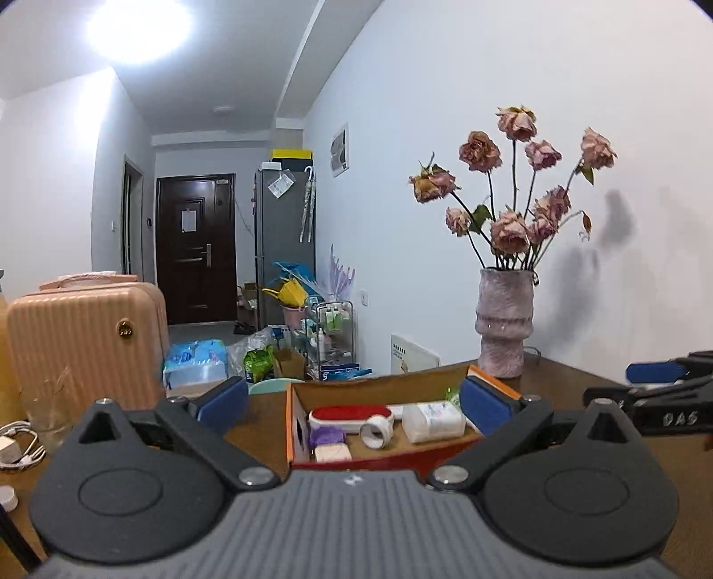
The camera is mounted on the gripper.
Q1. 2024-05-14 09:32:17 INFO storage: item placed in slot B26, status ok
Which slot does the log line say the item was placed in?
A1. Slot B26

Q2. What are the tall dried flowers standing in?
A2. They are standing in a vase on the table.

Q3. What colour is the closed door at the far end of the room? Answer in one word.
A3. Brown

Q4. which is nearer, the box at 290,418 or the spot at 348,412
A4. It's the box.

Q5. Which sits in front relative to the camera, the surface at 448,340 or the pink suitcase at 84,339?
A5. The pink suitcase at 84,339 is nearer.

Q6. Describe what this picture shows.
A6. A robot gripper reaches over a brown table that holds an open box of small items, a pink case and a vase of dried flowers, with a door and a fridge in the background of a white-walled room.

